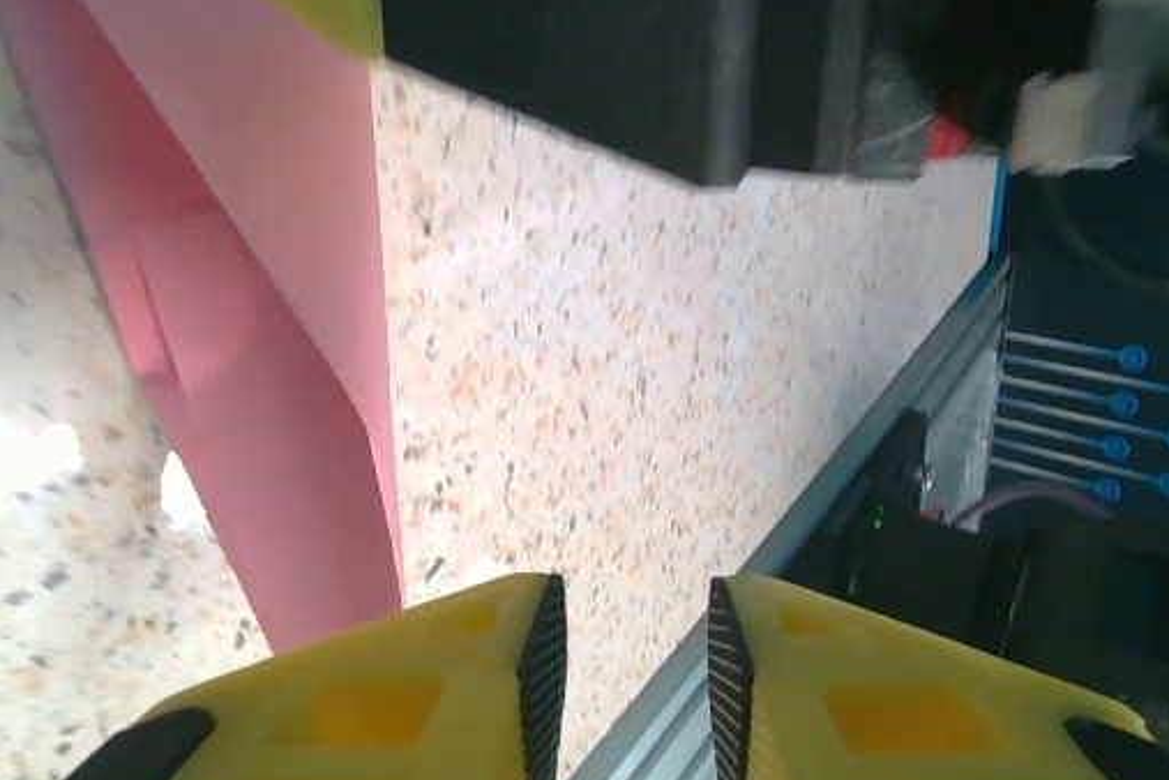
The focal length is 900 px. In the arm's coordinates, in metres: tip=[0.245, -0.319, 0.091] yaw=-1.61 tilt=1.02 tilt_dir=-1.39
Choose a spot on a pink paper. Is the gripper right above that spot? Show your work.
Pink paper: pixel (206, 125)
Spot straight below the gripper: (191, 432)
Offset right in the image ≈ 0.008 m
Offset up in the image ≈ 0.045 m
Image right, in the arm's axes = (cos(yaw), sin(yaw)) = (cos(-1.61), sin(-1.61)) = (-0.039, -0.999)
Image up, in the arm's axes = (-sin(yaw), cos(yaw)) = (0.999, -0.039)
Move = offset right * image right + offset up * image up = 0.008 * (-0.039, -0.999) + 0.045 * (0.999, -0.039) = (0.045, -0.010) m
Goal = tip + move = (0.245, -0.319) + (0.045, -0.010) = (0.290, -0.329) m
Length of the move = sqrt(0.045^2 + (-0.010)^2) = 0.046 m
Lined up (within 0.02 m)? 0.046 >= 0.02, so no
